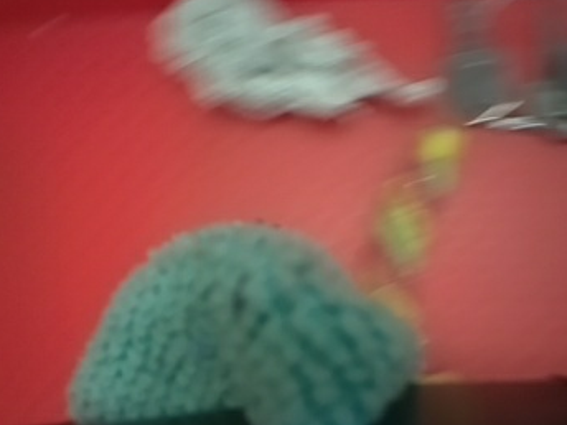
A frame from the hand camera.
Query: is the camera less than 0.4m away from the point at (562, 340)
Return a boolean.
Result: true
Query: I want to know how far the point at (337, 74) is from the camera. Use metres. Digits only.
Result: 0.202
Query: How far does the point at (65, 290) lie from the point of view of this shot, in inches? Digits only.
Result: 8.7
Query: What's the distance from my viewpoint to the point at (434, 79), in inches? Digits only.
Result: 8.2
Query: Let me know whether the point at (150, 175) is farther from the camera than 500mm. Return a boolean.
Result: false
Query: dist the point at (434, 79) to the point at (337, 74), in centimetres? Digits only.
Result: 3.8
